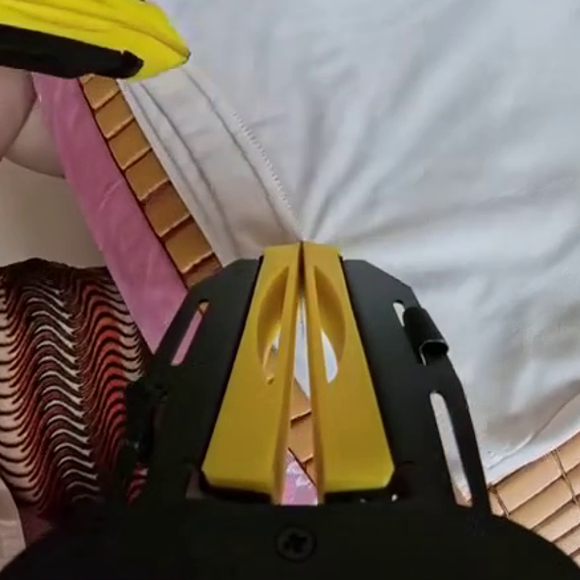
Input: The surface at (24, 501) farther than the surface at (481, 1) by? Answer in m. Round it.
Output: 0.10m
Input: The surface at (49, 506) farther than the surface at (475, 317) by? Answer in m. Round it.
Output: 0.10m
Input: The surface at (52, 421) farther than the surface at (175, 287) by? Answer in m. Round it.
Output: 0.09m
Input: Guess how far the surface at (19, 485) is from the lens. Answer in m. Round it.
Output: 0.26m
Input: What's the spatial distance between the surface at (475, 317) and the surface at (481, 1)? Answer in m. Round it.
Output: 0.18m
Input: Between the surface at (175, 287) and the surface at (49, 506), what's the distance? Answer in m. Round it.
Output: 0.27m
